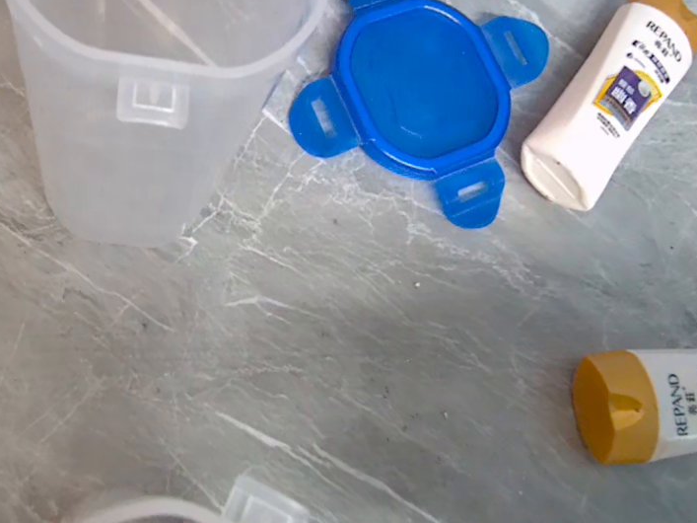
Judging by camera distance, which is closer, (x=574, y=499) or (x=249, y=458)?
(x=249, y=458)

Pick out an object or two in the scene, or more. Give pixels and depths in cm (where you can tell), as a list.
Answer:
- empty cup [134, 159]
- blue clip-tab lid [422, 77]: 32.6 cm
- clear plastic cup [263, 509]

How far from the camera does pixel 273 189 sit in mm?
290

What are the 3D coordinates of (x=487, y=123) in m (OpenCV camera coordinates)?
(0.059, -0.060, 0.333)

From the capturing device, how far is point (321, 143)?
0.989 feet

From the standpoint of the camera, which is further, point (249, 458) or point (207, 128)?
point (249, 458)

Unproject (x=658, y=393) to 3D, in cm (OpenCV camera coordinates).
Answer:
(11.7, 4.9, 30.5)

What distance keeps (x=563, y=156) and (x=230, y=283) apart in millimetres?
153

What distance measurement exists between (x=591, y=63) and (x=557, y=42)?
3.1 cm

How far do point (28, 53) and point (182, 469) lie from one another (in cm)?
15.9

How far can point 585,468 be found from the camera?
1.026 ft

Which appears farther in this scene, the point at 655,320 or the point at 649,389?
the point at 655,320

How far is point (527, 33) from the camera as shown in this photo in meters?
0.350

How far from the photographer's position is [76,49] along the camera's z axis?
0.417 ft

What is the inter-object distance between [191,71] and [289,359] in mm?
157

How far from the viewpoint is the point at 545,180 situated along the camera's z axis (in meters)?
0.330

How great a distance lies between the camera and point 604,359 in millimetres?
307

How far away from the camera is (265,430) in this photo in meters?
0.262
